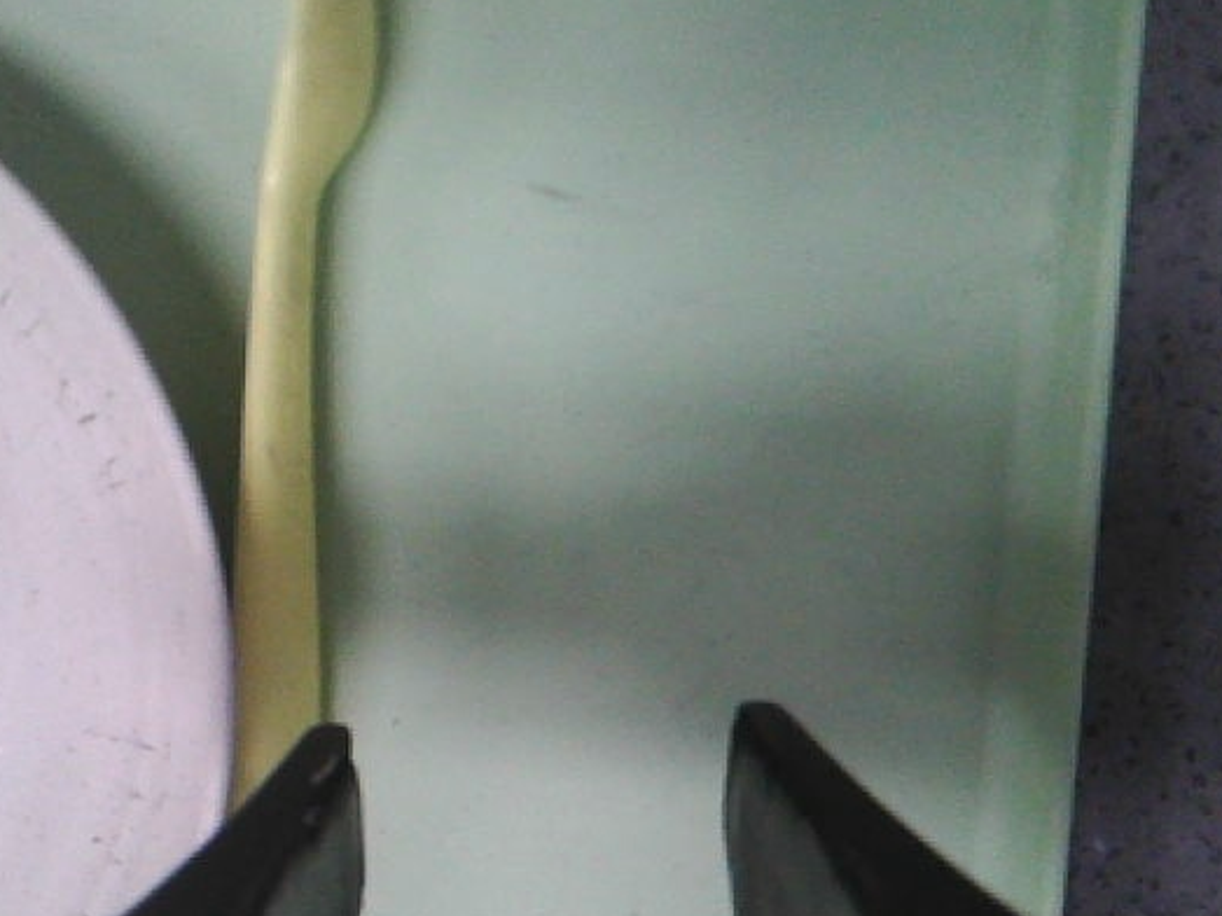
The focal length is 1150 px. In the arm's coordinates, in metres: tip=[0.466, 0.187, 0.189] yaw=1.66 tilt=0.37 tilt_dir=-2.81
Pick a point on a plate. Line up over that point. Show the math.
Plate: pixel (12, 639)
Where the gripper would land: (602, 687)
Offset right in the picture ≈ -0.089 m
Offset up in the picture ≈ 0.011 m
Picture right, in the arm's axes = (cos(yaw), sin(yaw)) = (cos(1.66), sin(1.66)) = (-0.089, 0.996)
Picture up, in the arm's axes = (-sin(yaw), cos(yaw)) = (-0.996, -0.089)
Move = offset right * picture right + offset up * picture up = -0.089 * (-0.089, 0.996) + 0.011 * (-0.996, -0.089) = (-0.003, -0.090) m
New position = tip + move = (0.466, 0.187) + (-0.003, -0.090) = (0.463, 0.097) m
Distance to move = sqrt((-0.003)^2 + (-0.090)^2) = 0.090 m
Already lined up (within 0.02 m)? 0.090 >= 0.02, so no
